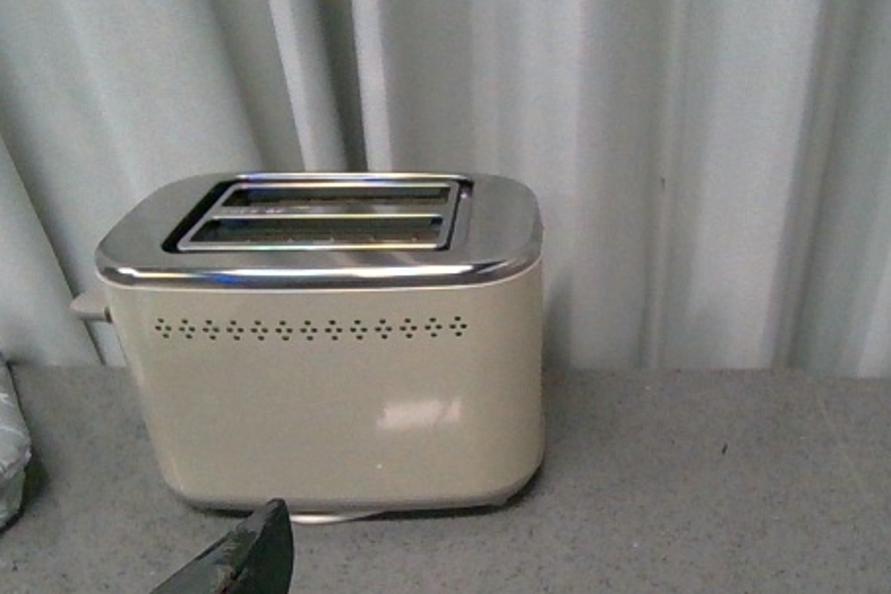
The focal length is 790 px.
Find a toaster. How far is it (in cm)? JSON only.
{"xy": [329, 331], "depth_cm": 41.9}
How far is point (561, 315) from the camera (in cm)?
65.3
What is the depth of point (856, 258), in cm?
64.2
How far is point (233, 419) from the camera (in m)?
0.451
